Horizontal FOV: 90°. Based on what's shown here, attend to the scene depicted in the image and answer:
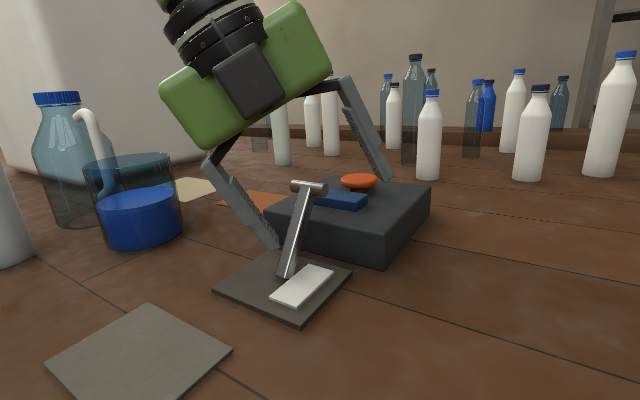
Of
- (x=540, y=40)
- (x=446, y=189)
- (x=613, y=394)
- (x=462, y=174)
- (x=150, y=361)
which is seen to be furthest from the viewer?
(x=540, y=40)

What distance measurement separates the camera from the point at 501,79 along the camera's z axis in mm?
1464

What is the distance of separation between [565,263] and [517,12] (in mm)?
1440

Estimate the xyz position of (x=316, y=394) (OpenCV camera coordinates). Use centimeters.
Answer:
(-0.2, 13.7, 22.5)

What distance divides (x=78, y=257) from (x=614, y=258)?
26.56 inches

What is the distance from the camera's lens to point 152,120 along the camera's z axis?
34.15 inches

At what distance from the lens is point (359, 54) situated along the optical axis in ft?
5.85

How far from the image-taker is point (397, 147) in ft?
3.31

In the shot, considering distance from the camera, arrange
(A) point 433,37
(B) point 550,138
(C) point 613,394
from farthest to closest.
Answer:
1. (A) point 433,37
2. (B) point 550,138
3. (C) point 613,394

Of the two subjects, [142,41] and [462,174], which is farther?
[142,41]

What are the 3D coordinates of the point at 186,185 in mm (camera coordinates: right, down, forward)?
(-313, -34, 750)

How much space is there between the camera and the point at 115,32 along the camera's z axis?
76.5cm

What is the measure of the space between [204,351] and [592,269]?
402mm

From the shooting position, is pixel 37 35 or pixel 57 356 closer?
pixel 57 356

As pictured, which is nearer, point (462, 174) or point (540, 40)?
point (462, 174)

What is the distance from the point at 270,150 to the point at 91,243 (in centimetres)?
70.9

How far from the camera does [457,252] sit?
0.40 m

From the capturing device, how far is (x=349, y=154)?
986mm

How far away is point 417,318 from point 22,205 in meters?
0.83

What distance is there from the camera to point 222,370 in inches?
9.81

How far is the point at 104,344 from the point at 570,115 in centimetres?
173.9

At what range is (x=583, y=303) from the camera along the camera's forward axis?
297mm

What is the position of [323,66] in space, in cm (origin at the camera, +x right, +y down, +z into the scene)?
(0.2, -9.1, 21.9)
